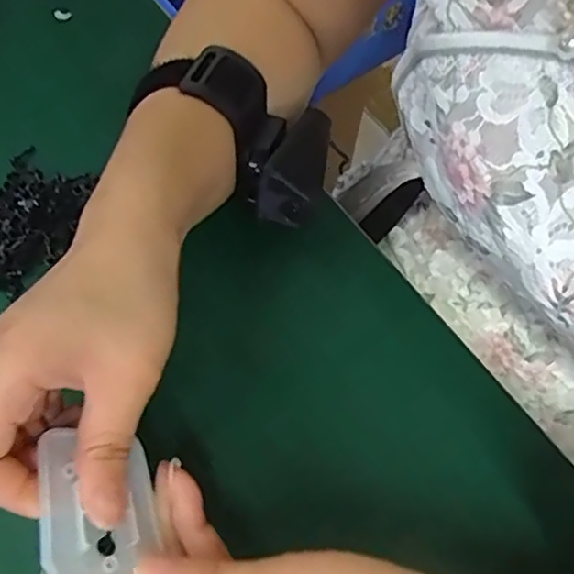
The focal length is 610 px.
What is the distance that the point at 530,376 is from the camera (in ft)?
1.051

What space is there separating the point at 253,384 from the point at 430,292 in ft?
0.367

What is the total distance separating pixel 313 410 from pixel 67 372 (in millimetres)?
155

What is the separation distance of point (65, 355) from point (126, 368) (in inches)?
0.92

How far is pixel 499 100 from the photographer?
230 mm

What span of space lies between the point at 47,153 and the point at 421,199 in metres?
0.235

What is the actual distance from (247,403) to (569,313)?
0.533ft

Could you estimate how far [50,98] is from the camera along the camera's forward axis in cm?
39.6

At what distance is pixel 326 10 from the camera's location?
327 millimetres

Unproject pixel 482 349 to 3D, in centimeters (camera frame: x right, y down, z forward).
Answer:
(10.3, 3.4, 33.1)

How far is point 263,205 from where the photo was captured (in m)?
0.299

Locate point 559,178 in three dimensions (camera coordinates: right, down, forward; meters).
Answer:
(0.094, -0.036, 0.226)

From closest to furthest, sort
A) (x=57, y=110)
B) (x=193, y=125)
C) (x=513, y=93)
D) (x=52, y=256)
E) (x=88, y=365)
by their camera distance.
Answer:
(x=88, y=365) < (x=513, y=93) < (x=193, y=125) < (x=52, y=256) < (x=57, y=110)

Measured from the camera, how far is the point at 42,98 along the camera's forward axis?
1.291 feet

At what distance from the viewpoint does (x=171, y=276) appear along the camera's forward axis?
24.1 cm

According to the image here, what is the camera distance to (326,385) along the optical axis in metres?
0.328

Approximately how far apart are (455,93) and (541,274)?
73 millimetres

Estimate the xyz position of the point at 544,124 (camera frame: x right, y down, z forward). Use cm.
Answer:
(8.8, -5.5, 22.8)

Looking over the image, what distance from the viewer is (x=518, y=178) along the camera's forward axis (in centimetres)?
23.3

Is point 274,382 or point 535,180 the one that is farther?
point 274,382

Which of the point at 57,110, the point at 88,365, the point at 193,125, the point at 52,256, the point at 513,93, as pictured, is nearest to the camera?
the point at 88,365

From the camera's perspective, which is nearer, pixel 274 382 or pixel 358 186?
pixel 274 382

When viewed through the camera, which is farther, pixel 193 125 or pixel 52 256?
pixel 52 256
